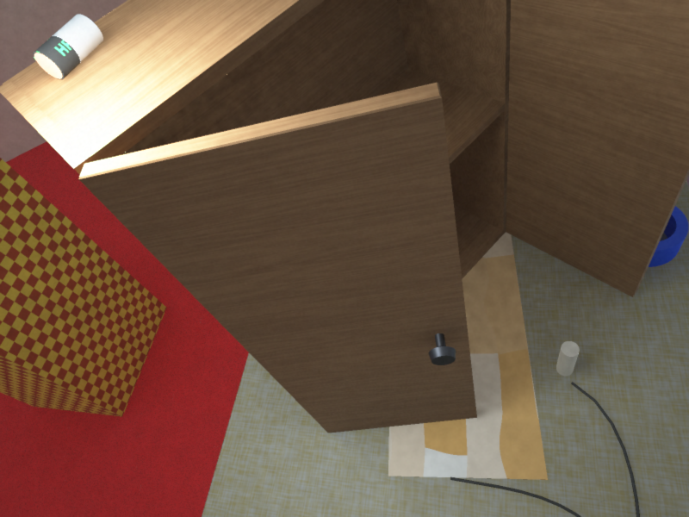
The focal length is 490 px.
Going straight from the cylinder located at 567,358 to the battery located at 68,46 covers 68.6 cm.
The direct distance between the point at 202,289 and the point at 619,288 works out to 67.2 cm.
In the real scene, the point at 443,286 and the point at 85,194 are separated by 260.6 cm, point to point.
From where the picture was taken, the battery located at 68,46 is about 38.9 cm away.
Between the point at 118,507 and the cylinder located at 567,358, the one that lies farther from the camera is the point at 118,507.
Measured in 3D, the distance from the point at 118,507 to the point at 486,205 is 149.8 cm.
